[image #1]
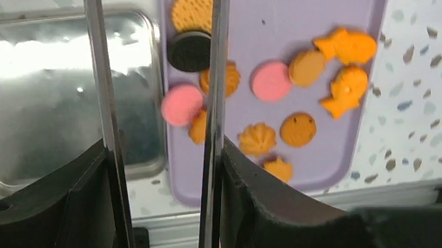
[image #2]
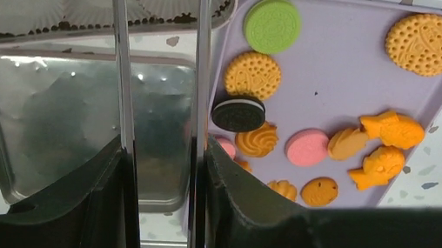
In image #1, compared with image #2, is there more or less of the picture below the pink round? More
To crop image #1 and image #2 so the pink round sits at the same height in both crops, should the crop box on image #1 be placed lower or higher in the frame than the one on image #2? Higher
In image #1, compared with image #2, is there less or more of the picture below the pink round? More
